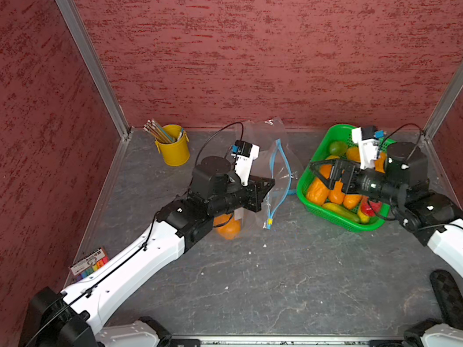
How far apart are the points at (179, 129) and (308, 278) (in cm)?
62.4
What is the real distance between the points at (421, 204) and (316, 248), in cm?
44.8
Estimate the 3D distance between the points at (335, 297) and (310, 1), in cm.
80.5
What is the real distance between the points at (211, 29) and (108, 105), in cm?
48.9
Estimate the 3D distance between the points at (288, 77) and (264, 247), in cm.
55.8
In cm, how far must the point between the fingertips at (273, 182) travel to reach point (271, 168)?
3.5
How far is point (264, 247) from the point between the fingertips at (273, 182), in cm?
26.9
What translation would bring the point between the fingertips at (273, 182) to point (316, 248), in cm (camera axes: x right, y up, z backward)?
13.3, -20.6, -17.8
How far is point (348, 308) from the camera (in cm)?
83.1
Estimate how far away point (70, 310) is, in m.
0.416
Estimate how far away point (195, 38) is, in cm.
96.5
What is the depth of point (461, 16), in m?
0.923
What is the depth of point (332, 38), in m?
0.959
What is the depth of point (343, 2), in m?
0.878
